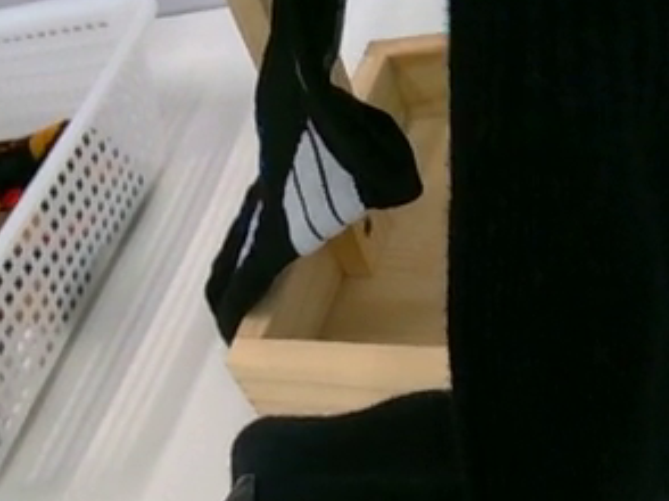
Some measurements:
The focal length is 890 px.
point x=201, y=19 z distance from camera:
758 mm
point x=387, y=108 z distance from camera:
524 mm
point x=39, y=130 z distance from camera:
644 mm
